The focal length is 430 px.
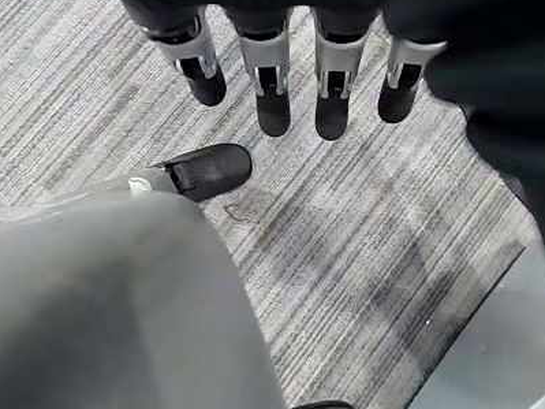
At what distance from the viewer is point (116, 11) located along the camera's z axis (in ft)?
1.733

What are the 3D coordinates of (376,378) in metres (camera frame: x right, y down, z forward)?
(0.132, 0.218, 0.537)

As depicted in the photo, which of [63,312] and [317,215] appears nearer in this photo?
[63,312]

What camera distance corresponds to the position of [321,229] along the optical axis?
532 mm

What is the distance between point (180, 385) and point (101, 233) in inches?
2.70

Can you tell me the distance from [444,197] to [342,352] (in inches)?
9.31

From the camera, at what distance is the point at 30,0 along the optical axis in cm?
52.6

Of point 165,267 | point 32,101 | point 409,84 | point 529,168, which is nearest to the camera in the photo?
point 529,168

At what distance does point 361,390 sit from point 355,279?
13.7 cm

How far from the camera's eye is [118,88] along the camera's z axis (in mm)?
528

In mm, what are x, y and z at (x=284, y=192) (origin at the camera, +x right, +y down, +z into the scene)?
(16, -15, 532)

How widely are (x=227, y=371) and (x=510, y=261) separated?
0.489m

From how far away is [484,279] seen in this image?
1.768 feet

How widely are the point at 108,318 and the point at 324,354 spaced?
422 mm

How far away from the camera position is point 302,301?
53.2 cm

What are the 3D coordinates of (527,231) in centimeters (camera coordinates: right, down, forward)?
(33.8, 3.7, 53.6)

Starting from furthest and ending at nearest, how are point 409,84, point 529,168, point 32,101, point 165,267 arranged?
1. point 32,101
2. point 165,267
3. point 409,84
4. point 529,168

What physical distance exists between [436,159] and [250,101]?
0.827ft

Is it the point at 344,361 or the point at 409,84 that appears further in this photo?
the point at 344,361

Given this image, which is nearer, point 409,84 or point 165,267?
point 409,84

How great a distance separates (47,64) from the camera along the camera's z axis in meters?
0.528

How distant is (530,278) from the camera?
467 millimetres

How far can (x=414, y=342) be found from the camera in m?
0.538
